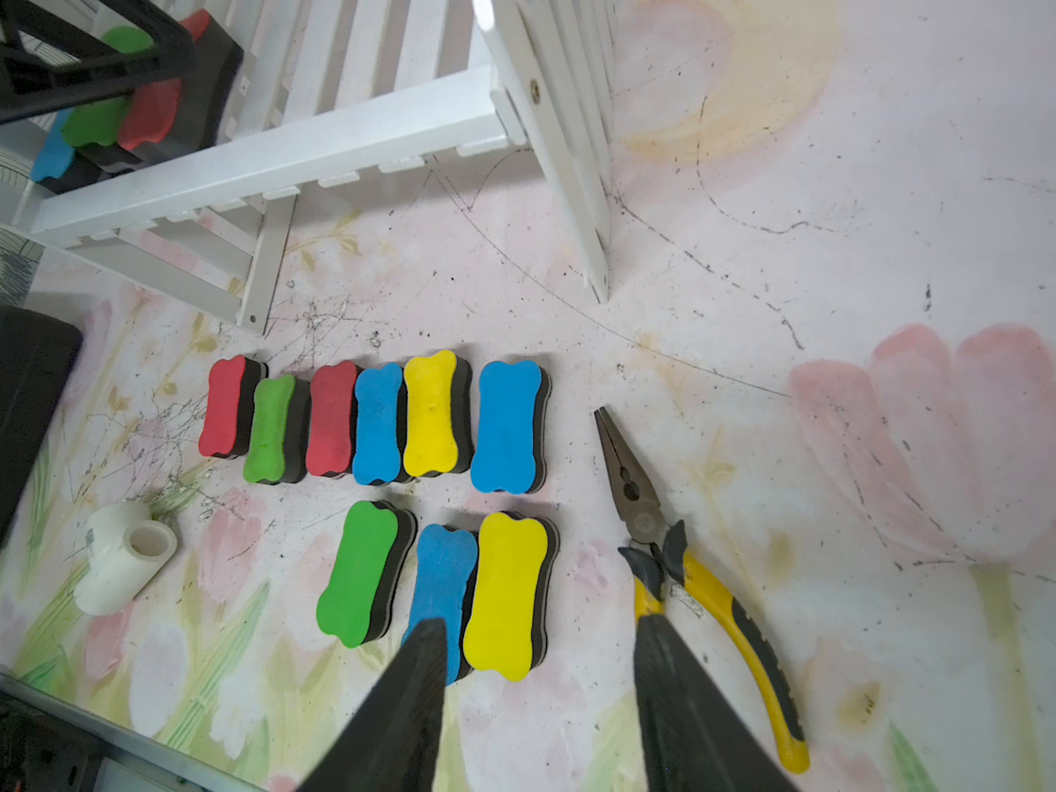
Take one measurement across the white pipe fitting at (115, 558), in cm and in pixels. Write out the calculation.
Real size ≈ 5.2 cm
Edge pixels: (88, 534), (144, 585)
Size in pixels = √((144 - 88)² + (585 - 534)²) = 76 px
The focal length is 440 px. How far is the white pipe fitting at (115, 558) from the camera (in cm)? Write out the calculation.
Distance from the camera = focal length × real size / size in pixels = 440 × 5.2 / 76 = 30.1 cm
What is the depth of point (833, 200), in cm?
23.7
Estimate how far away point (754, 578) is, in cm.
20.7
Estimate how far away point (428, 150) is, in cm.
16.1
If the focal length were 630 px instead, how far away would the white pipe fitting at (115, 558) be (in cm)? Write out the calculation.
Distance from the camera = focal length × real size / size in pixels = 630 × 5.2 / 76 = 43.1 cm
